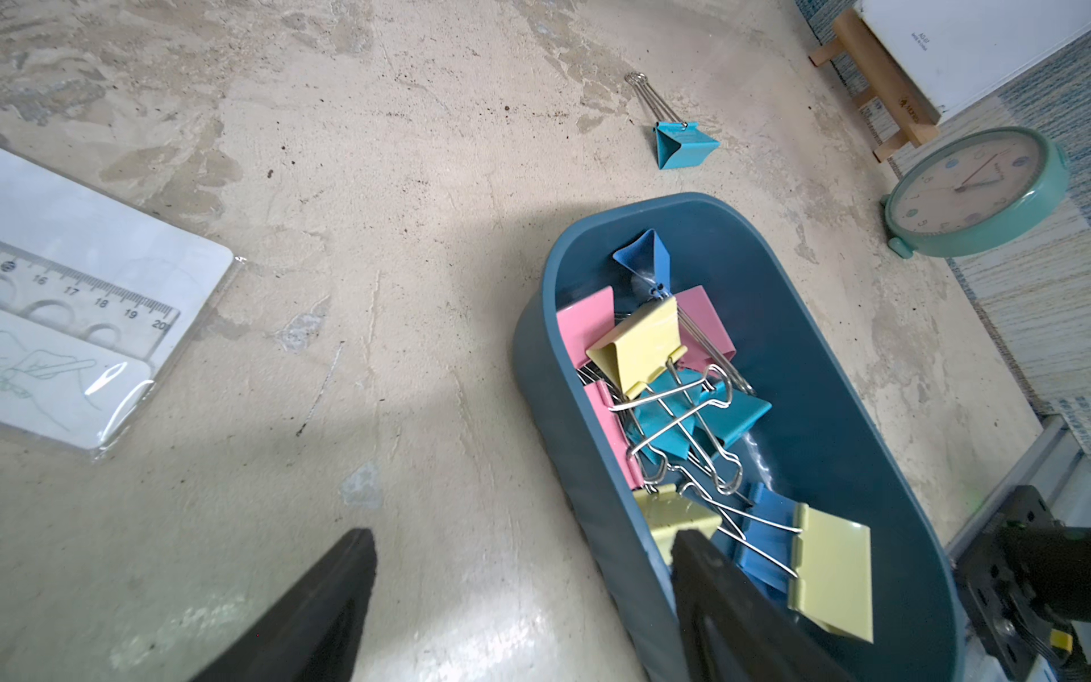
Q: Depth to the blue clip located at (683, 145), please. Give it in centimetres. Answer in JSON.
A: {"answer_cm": 30}
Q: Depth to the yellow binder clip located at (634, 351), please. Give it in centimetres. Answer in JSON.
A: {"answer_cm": 19}
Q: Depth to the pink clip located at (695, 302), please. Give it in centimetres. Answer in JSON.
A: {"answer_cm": 23}
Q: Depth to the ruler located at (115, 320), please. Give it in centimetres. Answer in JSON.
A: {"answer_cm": 14}
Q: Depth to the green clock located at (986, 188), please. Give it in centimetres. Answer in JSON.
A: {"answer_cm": 38}
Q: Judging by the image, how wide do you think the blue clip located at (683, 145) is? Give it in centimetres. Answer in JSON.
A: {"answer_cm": 4}
